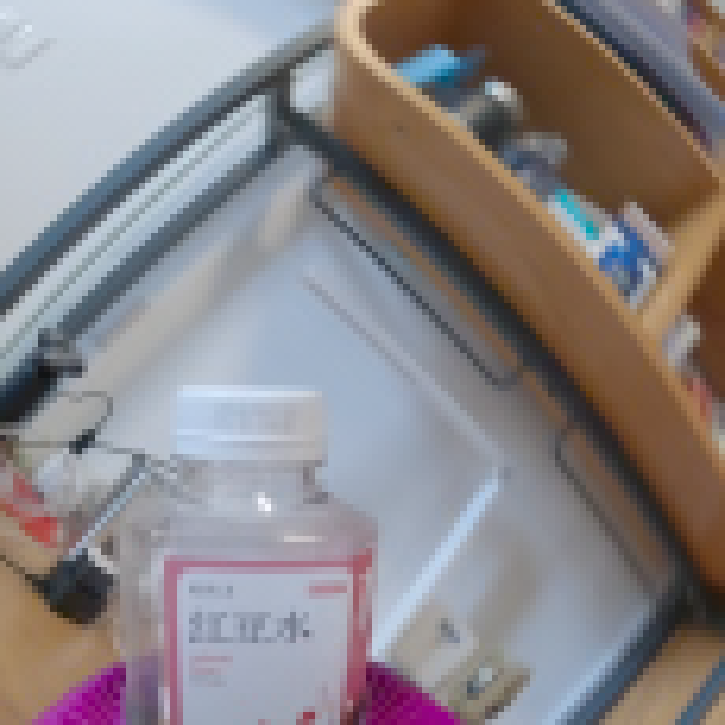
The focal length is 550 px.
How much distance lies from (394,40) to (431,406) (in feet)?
1.43

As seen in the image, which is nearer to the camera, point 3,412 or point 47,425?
point 3,412

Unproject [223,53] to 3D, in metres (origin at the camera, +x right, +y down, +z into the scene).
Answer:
(-0.179, -0.479, 0.727)

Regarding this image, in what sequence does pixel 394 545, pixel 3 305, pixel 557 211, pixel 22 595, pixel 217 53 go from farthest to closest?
pixel 217 53 → pixel 394 545 → pixel 557 211 → pixel 3 305 → pixel 22 595

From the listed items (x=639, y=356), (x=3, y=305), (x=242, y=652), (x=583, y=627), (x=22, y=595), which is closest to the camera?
(x=242, y=652)

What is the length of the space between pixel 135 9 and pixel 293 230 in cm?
51.2

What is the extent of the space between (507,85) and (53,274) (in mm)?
648

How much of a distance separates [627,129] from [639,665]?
2.309ft

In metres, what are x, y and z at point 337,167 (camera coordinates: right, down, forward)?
(-0.019, -0.212, 0.573)

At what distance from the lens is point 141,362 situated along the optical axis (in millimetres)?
607

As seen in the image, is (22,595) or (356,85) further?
(356,85)

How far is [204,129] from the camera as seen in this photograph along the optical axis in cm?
46.5

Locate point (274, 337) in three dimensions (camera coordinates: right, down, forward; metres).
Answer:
(-0.102, -0.031, 0.642)

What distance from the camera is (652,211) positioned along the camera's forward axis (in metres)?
0.65

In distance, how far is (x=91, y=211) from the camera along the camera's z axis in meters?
0.42

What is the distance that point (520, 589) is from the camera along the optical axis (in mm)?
656

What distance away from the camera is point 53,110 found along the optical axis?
0.66 metres

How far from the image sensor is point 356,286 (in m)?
0.67

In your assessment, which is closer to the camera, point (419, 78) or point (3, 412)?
point (3, 412)

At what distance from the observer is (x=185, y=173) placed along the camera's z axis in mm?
648

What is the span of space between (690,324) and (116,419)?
65.6cm

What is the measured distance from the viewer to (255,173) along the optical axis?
0.64 meters

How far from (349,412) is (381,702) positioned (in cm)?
53.4
